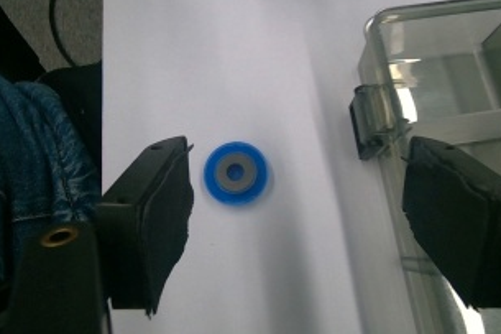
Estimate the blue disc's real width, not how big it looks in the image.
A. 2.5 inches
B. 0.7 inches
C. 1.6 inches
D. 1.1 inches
D
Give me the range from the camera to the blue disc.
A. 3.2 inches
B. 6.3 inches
B
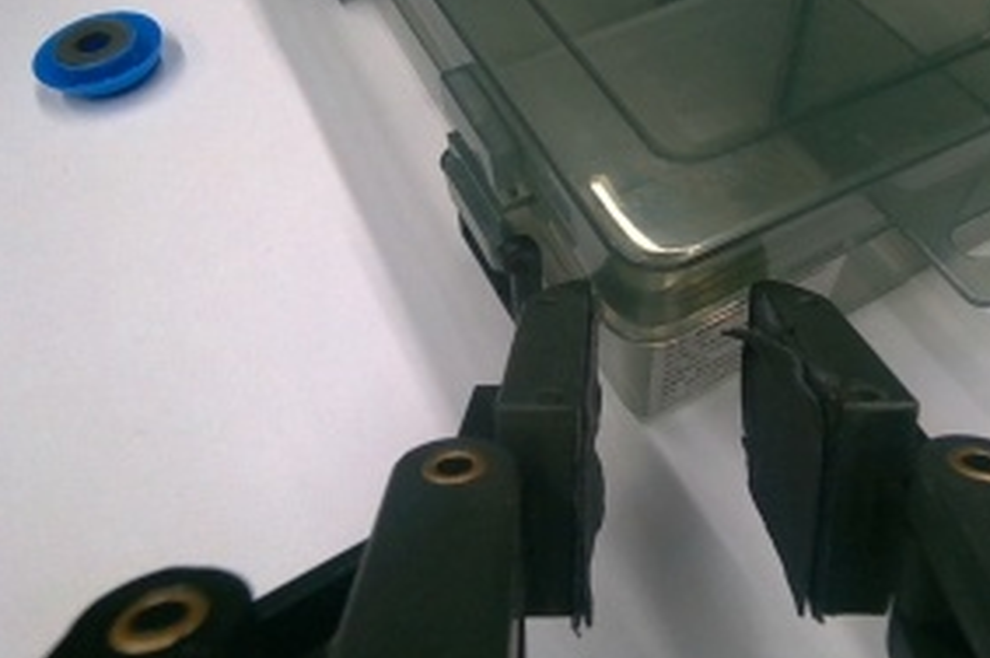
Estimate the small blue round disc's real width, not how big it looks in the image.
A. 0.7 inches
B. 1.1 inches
B
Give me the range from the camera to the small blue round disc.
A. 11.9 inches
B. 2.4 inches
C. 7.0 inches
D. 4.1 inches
C
